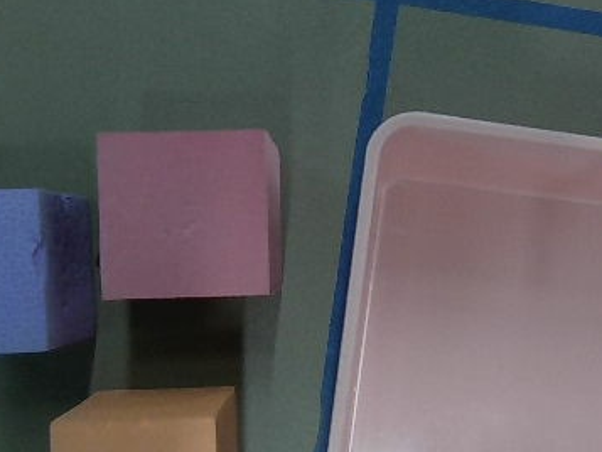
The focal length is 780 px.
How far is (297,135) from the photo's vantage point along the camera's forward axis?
0.344 m

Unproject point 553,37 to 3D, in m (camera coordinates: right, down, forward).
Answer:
(0.111, -0.083, 0.340)

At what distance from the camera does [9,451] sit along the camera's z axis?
0.347 m

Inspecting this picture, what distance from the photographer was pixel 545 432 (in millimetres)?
336

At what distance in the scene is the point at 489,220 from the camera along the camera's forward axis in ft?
1.112

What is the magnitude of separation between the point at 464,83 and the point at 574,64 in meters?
0.050

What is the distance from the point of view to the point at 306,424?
34.2 cm

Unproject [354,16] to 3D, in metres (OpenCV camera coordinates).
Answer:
(0.024, -0.091, 0.344)

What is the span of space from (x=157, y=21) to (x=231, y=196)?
0.106 m

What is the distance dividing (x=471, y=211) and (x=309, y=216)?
2.81 inches

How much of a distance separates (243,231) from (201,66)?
96 mm

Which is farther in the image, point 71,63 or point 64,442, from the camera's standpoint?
point 71,63

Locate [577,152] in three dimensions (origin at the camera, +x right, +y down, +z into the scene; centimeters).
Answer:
(9.0, -2.4, 25.0)

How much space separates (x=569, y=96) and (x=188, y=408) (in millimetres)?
210

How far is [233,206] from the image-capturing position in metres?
0.284

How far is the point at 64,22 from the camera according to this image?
13.75 inches

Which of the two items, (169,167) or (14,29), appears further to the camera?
(14,29)

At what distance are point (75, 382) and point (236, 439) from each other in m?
0.075

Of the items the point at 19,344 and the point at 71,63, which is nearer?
the point at 19,344

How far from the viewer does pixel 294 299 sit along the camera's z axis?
1.125ft

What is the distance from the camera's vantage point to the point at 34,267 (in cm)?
28.5
